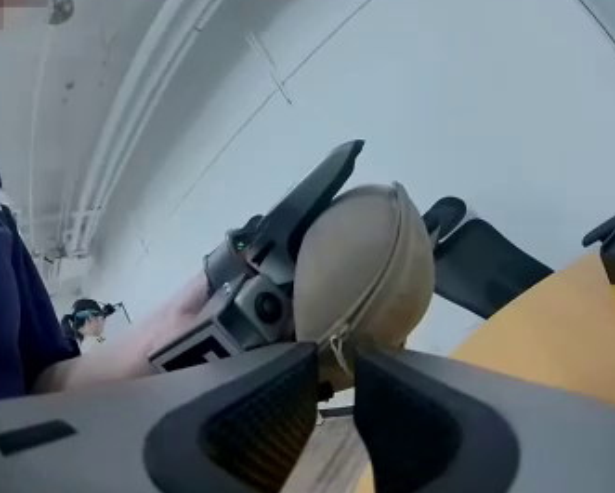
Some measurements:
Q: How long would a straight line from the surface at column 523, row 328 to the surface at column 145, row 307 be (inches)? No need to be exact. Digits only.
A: 162
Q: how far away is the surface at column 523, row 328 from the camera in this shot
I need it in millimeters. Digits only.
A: 494
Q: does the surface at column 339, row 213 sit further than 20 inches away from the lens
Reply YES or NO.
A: NO
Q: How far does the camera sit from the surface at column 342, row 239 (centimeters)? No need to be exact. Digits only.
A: 15
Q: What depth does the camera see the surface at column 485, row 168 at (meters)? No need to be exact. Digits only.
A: 1.08
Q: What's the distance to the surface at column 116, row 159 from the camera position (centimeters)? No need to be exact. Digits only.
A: 231
